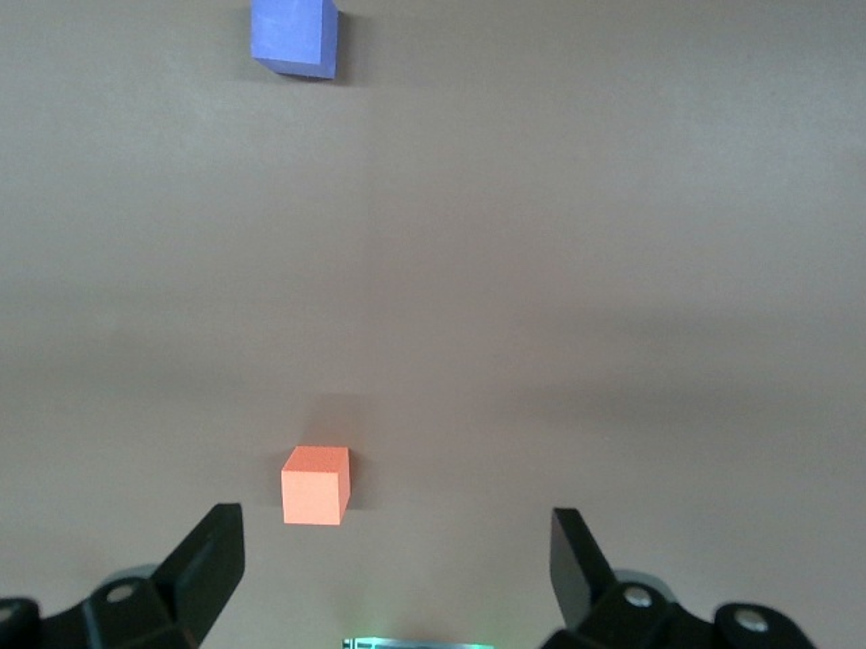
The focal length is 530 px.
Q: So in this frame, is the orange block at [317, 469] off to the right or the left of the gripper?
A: Left.
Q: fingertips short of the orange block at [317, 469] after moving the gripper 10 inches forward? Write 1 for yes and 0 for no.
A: 1
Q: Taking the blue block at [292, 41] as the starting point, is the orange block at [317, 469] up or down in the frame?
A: Down.
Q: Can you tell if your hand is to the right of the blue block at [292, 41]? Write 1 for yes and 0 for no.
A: 1
